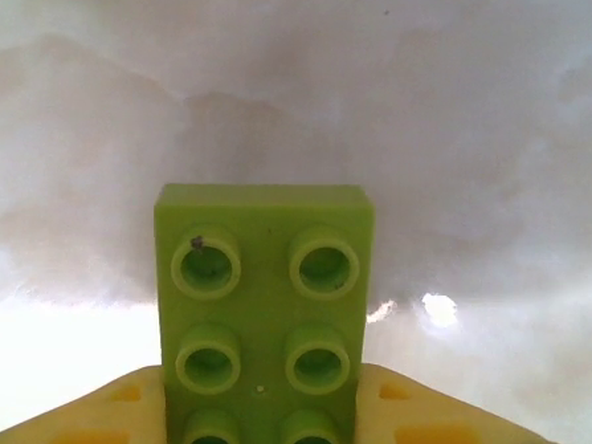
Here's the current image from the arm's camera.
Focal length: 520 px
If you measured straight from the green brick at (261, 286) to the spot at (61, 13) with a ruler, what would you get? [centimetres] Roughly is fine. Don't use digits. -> Six centimetres
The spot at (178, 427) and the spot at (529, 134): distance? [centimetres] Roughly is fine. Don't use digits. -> Nine centimetres
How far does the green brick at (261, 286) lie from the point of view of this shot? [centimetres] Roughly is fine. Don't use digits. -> Eight centimetres
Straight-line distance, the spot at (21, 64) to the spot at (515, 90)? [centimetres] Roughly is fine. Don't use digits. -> Ten centimetres
